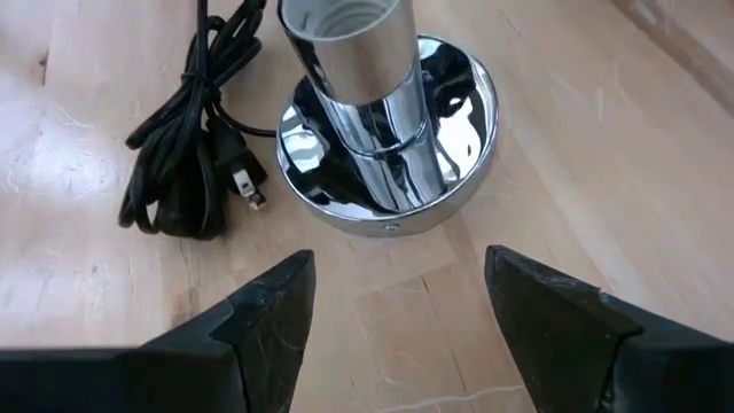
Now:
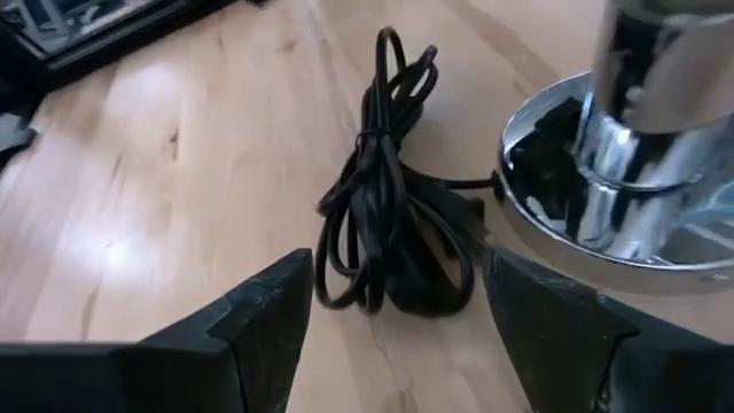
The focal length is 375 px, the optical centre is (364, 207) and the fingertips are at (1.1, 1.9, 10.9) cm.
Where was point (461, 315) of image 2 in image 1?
[231, 236]
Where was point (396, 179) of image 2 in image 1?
[186, 125]
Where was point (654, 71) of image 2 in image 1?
[321, 60]
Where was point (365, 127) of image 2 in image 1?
[186, 70]
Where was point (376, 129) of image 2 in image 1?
[194, 73]
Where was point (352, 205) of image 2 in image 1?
[146, 143]
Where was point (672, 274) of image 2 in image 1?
[372, 223]
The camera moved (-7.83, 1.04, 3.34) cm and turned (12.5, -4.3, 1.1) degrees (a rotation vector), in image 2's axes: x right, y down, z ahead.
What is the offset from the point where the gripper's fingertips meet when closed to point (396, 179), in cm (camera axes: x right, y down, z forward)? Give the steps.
In image 1: (186, 125)
Lens distortion: small
Without the rotation = (186, 125) rotated by (-12.5, 4.3, -1.1) degrees = (222, 212)
Disparity in x = 222 - 396 = -174 px
Pixels from centre = 222 - 364 = -142 px
Depth = (focal length * move right - pixels from centre * move ahead) / disparity = (375 * (-7.83) - (-142) * 3.34) / (-174) = (-2936.25 - (-474.28)) / (-174) = -2461.97 / (-174) = 14.1 cm
Right of the camera = (x - centre x) * depth / focal length = (396 - 364) * 14.1 / 375 = 1.2 cm
Down from the camera = (y - centre y) * depth / focal length = (179 - 207) * 14.1 / 375 = -1.1 cm
From the fingertips = (right, down, depth) - fingertips = (1.2, -1.1, 14.1) - (1.1, 1.9, 10.9) = (0.1, -3.0, 3.2) cm
Would closing now pinch that exact spot? no
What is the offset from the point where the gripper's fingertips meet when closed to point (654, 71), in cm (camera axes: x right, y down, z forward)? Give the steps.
In image 1: (321, 60)
Lens distortion: small
Without the rotation = (321, 60) rotated by (-12.5, 4.3, -1.1) degrees = (349, 149)
Disparity in x = 349 - 654 = -305 px
Pixels from centre = 349 - 364 = -15 px
Depth = (focal length * move right - pixels from centre * move ahead) / disparity = (375 * (-7.83) - (-15) * 3.34) / (-305) = (-2936.25 - (-50.1)) / (-305) = -2886.15 / (-305) = 9.5 cm
Right of the camera = (x - centre x) * depth / focal length = (654 - 364) * 9.5 / 375 = 7.3 cm
Down from the camera = (y - centre y) * depth / focal length = (71 - 207) * 9.5 / 375 = -3.4 cm
From the fingertips = (right, down, depth) - fingertips = (7.3, -3.4, 9.5) - (1.1, 1.9, 10.9) = (6.2, -5.3, -1.4) cm
Would closing now pinch that exact spot? no
